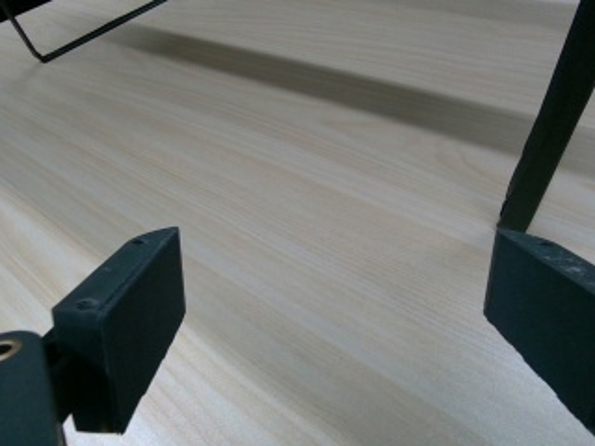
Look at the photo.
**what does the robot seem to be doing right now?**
hovering with an open, empty gripper

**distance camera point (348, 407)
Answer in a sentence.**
Point (348, 407) appears at a camera distance of 0.203 meters.

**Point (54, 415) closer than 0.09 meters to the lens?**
yes

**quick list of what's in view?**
gripper jaws, light wood-grain surface, dark upright bar, thin black bent rod

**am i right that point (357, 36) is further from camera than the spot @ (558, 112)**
yes

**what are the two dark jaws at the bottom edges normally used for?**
They close together to grip and hold objects.

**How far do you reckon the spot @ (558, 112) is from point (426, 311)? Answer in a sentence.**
The straight-line distance between the spot @ (558, 112) and point (426, 311) is 0.123 meters.

